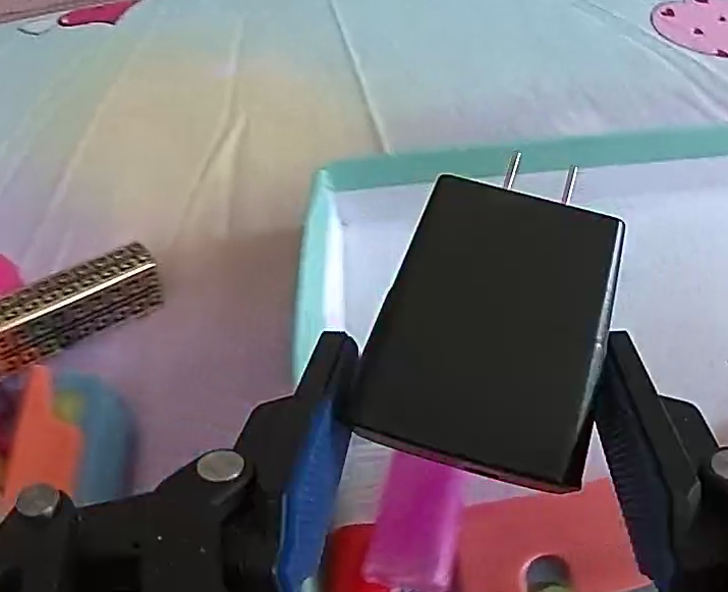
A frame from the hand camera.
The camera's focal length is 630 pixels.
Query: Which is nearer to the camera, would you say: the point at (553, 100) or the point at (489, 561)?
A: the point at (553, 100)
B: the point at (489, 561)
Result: B
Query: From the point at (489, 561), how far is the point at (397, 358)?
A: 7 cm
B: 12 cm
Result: A
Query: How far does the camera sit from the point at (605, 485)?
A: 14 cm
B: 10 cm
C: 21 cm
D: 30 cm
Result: A
